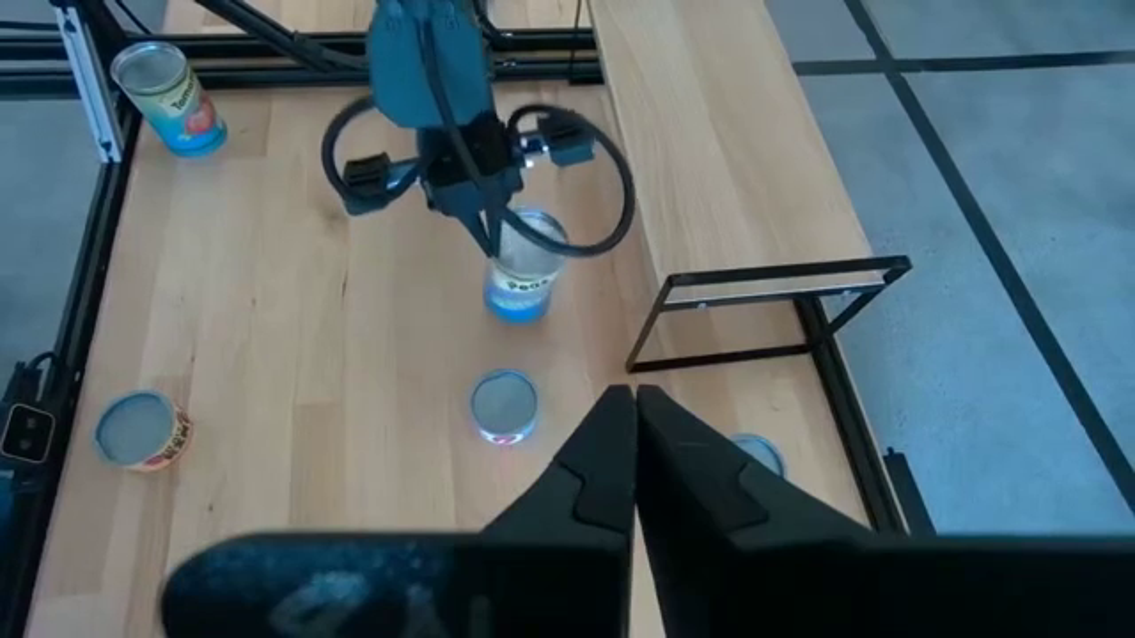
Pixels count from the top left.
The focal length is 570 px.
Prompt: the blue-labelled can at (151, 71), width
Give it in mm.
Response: It measures about 66 millimetres.

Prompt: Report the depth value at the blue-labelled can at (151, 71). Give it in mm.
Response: Roughly 575 millimetres.

